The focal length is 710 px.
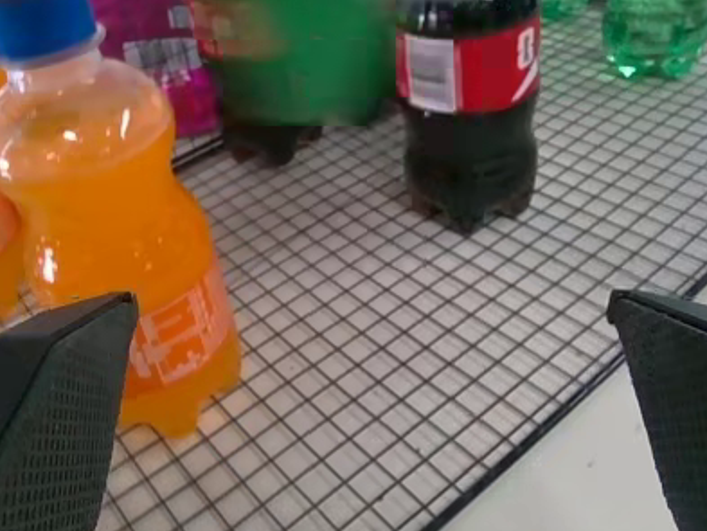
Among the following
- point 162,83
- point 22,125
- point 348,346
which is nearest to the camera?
point 22,125

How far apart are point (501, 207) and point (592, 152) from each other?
0.081 metres

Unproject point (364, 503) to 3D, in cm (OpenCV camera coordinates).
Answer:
(0.3, 7.7, 23.0)

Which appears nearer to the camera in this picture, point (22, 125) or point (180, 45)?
point (22, 125)

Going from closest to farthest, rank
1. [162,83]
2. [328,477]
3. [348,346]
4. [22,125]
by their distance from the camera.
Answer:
[22,125] < [328,477] < [348,346] < [162,83]

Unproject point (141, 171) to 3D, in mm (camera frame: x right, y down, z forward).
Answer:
(-62, -27, 201)

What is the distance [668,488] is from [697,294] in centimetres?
21.5

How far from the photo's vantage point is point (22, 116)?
18.6 cm

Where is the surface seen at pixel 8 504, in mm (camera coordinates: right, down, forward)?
(-31, 22, 62)

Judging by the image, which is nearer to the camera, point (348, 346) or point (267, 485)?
point (267, 485)

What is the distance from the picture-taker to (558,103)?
41.3 centimetres

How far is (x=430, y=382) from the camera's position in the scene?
0.265 meters

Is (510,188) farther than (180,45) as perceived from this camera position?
No

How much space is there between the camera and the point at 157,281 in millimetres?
217

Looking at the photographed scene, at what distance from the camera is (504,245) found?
32.2 centimetres

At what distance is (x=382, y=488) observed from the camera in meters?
0.234

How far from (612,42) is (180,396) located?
0.322 meters

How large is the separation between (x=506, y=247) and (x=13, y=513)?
0.917 feet

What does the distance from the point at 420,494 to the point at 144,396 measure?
0.098 m

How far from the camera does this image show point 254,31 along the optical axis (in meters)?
0.328

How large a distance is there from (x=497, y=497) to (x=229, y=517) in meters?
0.087

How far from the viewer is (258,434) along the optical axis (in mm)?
256

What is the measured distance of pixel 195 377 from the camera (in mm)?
242
